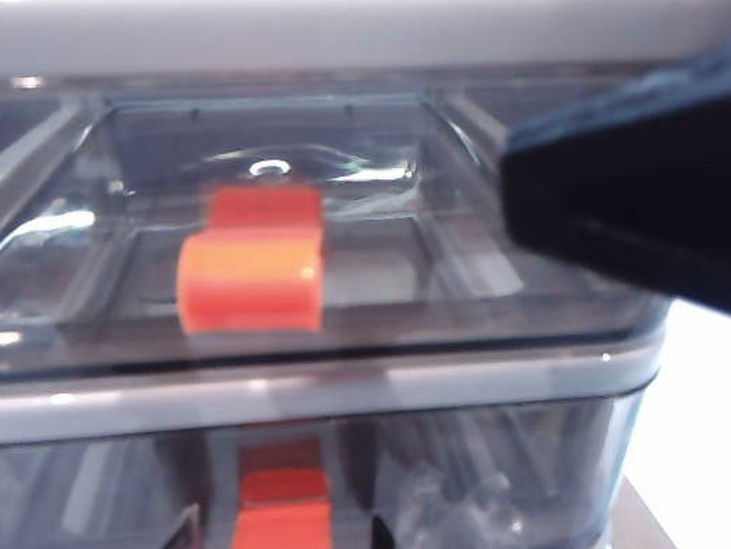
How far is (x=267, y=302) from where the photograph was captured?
74 mm

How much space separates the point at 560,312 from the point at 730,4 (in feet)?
0.161

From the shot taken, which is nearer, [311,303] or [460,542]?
[311,303]

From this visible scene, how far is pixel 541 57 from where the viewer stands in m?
0.084

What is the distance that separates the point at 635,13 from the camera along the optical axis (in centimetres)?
8.3

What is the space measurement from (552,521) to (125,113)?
0.108m

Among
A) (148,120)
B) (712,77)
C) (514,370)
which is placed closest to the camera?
(712,77)

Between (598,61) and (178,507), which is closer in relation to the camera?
(598,61)

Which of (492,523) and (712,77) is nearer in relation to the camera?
(712,77)

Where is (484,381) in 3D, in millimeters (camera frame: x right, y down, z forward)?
(19, 18, 104)

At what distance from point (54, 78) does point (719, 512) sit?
1.176ft

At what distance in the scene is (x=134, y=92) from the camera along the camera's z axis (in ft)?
0.257

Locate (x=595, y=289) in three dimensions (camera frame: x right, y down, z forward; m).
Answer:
(0.038, 0.003, 0.106)

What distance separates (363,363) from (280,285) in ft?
0.101

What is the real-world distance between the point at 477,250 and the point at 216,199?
0.135 feet

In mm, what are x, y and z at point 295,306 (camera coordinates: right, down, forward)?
(-8, 4, 74)

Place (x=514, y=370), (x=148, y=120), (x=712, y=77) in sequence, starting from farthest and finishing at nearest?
(x=514, y=370)
(x=148, y=120)
(x=712, y=77)

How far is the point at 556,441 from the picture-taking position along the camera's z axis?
0.117 m

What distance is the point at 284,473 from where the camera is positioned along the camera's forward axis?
109mm

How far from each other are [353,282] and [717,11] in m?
0.061

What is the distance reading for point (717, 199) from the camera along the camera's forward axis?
0.058m

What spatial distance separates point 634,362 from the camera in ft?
0.351

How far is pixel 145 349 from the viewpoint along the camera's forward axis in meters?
0.095
